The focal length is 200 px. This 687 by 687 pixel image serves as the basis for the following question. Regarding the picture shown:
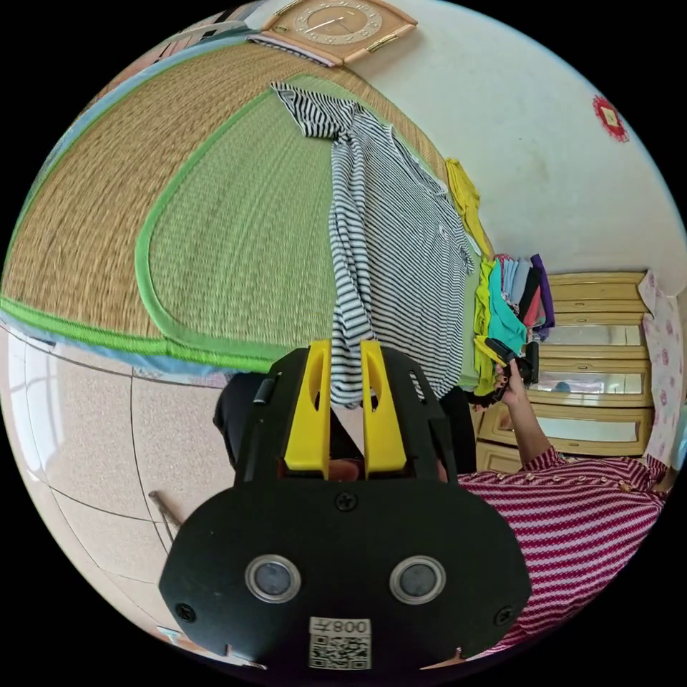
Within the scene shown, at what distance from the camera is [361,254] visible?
315 millimetres

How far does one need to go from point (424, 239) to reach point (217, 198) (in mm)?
536

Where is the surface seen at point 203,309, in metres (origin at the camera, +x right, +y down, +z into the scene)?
(-0.163, -0.046, 0.191)

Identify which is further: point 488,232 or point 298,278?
point 488,232

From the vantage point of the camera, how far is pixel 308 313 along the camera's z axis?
0.278 meters

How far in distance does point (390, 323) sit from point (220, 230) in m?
0.336

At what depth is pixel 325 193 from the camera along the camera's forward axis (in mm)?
301

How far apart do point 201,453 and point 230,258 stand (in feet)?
3.049

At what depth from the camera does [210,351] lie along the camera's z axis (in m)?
0.197

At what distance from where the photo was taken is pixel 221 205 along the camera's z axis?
7.64 inches

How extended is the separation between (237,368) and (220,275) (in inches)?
4.47

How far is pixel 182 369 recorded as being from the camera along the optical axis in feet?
0.641

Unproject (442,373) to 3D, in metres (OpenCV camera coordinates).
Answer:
(0.295, 0.070, 0.578)

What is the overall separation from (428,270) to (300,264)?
0.408 metres

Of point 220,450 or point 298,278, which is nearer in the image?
point 298,278

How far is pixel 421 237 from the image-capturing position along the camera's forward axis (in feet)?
1.677

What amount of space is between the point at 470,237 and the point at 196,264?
1.193 m

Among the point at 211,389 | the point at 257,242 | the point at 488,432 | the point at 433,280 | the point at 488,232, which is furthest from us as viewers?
the point at 488,432

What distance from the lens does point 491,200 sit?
37.59 inches

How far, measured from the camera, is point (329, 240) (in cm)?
30.5

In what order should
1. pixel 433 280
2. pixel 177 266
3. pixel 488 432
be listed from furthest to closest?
pixel 488 432
pixel 433 280
pixel 177 266

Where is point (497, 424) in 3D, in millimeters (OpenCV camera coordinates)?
(1601, 784, 1709)

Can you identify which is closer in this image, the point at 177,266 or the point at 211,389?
the point at 177,266
